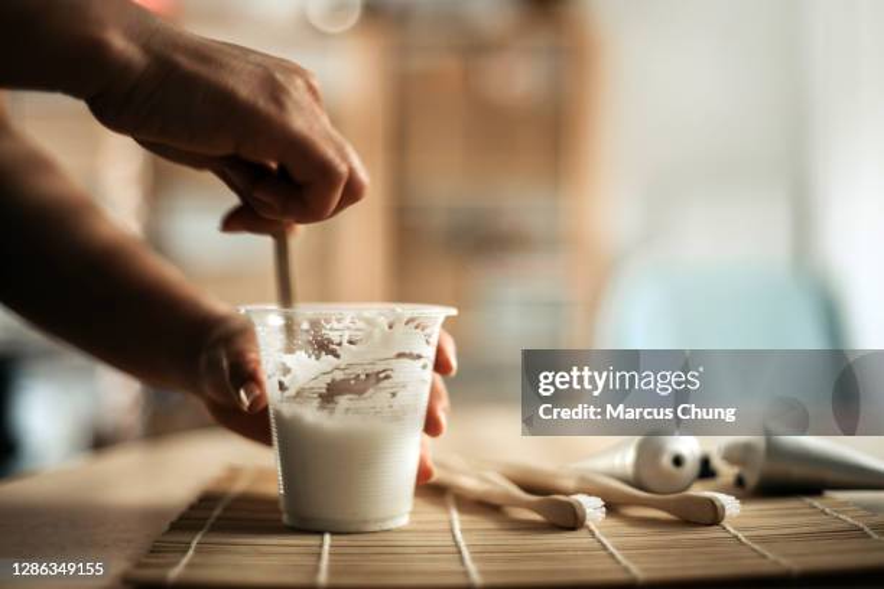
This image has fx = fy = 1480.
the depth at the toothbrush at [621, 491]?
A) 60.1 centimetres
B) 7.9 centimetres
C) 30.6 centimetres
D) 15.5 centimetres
A) 60.1 centimetres

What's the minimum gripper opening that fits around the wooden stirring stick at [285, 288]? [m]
0.007 metres

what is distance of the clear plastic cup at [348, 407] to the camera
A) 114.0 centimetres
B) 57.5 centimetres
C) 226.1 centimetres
B) 57.5 centimetres

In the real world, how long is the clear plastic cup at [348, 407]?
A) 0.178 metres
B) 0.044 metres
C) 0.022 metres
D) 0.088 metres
D) 0.088 metres

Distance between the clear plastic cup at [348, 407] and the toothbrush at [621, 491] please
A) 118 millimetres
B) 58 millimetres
A) 118 millimetres

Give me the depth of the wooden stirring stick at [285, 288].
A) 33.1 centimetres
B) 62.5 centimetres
B) 62.5 centimetres

